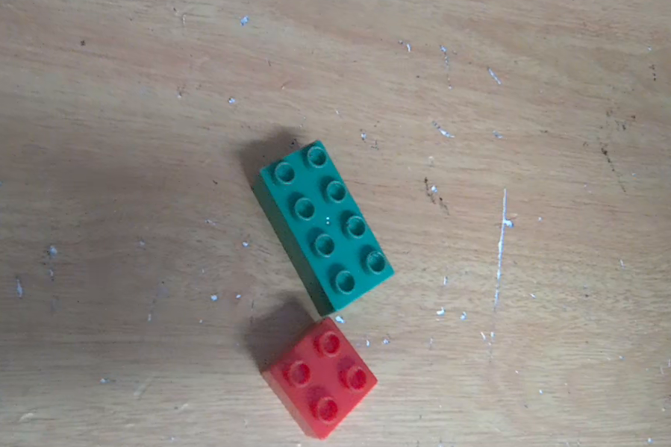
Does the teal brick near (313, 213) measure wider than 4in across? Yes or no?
no
